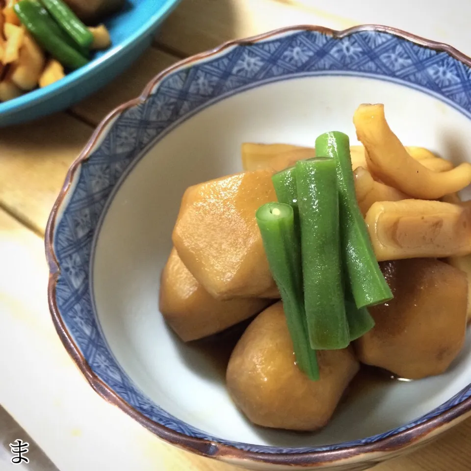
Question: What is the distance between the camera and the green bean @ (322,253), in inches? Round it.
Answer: 6

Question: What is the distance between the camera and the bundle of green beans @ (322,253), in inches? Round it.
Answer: 6

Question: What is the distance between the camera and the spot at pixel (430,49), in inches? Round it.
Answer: 7

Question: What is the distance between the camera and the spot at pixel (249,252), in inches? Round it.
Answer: 6

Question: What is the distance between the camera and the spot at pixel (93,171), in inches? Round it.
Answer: 7

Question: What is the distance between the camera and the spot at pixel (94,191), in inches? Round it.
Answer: 7

